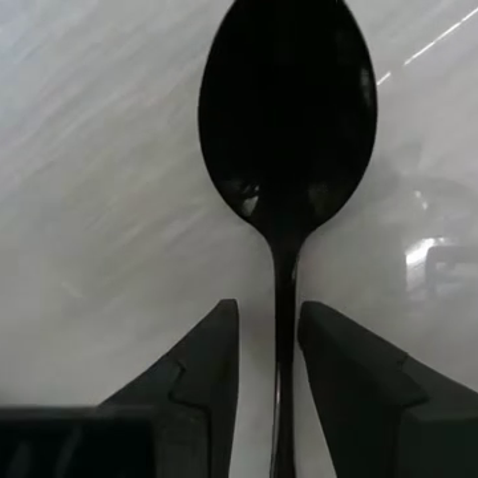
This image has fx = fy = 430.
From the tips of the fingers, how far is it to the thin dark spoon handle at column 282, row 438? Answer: The gap is 28 mm.
